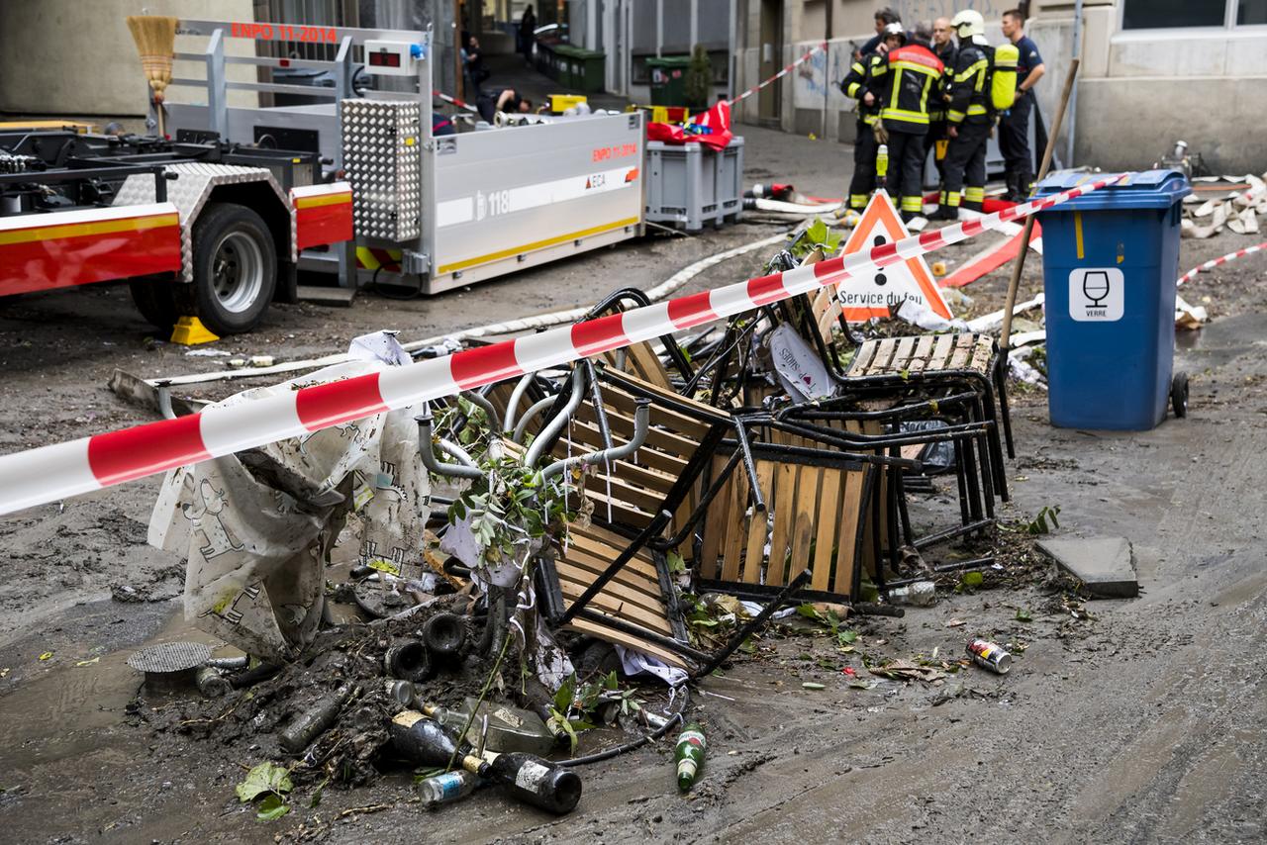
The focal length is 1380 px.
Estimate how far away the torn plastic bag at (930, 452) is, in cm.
640.6
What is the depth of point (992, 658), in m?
4.605
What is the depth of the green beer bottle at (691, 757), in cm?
386.7
